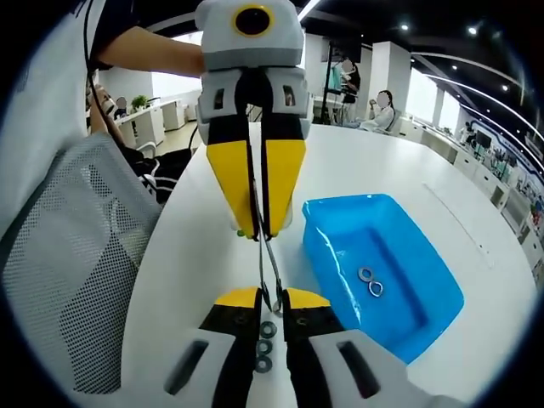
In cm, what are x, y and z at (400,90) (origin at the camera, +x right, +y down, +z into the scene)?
(280.3, -258.8, 255.5)

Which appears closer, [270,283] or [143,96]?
[270,283]

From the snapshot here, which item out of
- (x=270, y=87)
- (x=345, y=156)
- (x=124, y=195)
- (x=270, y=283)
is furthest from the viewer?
(x=345, y=156)

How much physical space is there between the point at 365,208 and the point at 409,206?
162 millimetres

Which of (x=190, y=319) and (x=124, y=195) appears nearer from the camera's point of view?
(x=190, y=319)

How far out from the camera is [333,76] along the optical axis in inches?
53.10

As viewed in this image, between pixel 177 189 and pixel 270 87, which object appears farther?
pixel 177 189

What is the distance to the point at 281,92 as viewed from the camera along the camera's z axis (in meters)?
0.10

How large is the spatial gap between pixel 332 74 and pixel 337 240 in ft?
6.06

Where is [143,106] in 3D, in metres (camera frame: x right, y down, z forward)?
(-2.454, -1.914, 2.317)

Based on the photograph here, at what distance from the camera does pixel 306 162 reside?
367mm

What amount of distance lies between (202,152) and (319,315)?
0.42 m

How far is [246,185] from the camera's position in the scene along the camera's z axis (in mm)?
80

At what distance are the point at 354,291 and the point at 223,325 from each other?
0.14 metres

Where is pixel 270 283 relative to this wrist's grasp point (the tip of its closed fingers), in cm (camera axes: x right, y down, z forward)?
(-0.7, 1.0, 3.6)

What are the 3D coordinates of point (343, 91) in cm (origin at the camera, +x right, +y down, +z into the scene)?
(70.4, -116.7, 142.2)

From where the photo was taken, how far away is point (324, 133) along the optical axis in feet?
1.85

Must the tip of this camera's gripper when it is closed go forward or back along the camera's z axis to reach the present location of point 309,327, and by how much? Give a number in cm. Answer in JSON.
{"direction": "back", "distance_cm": 6.0}

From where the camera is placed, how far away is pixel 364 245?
19.6 cm

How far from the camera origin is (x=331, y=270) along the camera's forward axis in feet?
0.43

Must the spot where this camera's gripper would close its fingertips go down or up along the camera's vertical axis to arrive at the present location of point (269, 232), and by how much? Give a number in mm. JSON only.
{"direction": "up", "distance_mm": 51}

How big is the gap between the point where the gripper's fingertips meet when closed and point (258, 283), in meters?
0.04

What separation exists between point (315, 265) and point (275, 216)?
10.7 centimetres

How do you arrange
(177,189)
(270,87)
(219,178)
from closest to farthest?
(219,178)
(270,87)
(177,189)

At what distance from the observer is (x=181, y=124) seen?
342.4 centimetres

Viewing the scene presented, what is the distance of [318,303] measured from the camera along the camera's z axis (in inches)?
3.38

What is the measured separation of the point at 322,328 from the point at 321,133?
613 mm
